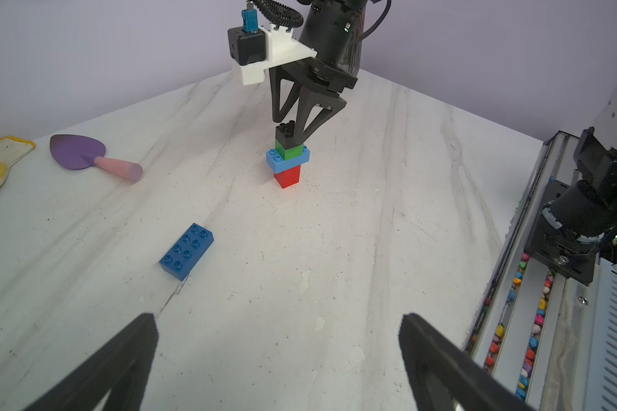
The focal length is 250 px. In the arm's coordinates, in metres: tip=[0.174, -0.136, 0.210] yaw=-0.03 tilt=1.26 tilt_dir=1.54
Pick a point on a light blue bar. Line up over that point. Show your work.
Light blue bar: at (280, 162)
Going straight down, the gripper lands at: (277, 403)
Offset right in the picture ≈ -0.002 m
Offset up in the picture ≈ 0.260 m
Picture right, in the arm's axes = (cos(yaw), sin(yaw)) = (cos(-0.03), sin(-0.03)) = (1.000, -0.030)
Picture up, in the arm's axes = (-sin(yaw), cos(yaw)) = (0.030, 1.000)
Move = offset right × picture right + offset up × picture up = -0.002 × (1.000, -0.030) + 0.260 × (0.030, 1.000) = (0.006, 0.260) m
Target = tip + move = (0.174, -0.136) + (0.006, 0.260) = (0.180, 0.124) m
Distance to move = √(0.006² + 0.260²) = 0.260 m
Lined up before the move (within 0.02 m)? 0.260 ≥ 0.02, so no
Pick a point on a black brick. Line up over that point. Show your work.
Black brick: at (284, 133)
Going straight down, the gripper lands at: (277, 403)
Offset right in the picture ≈ 0.004 m
Offset up in the picture ≈ 0.272 m
Picture right, in the arm's axes = (cos(yaw), sin(yaw)) = (cos(-0.03), sin(-0.03)) = (1.000, -0.030)
Picture up, in the arm's axes = (-sin(yaw), cos(yaw)) = (0.030, 1.000)
Move = offset right × picture right + offset up × picture up = 0.004 × (1.000, -0.030) + 0.272 × (0.030, 1.000) = (0.012, 0.272) m
Target = tip + move = (0.174, -0.136) + (0.012, 0.272) = (0.186, 0.136) m
Distance to move = √(0.012² + 0.272²) = 0.272 m
Lined up before the move (within 0.02 m)? 0.272 ≥ 0.02, so no
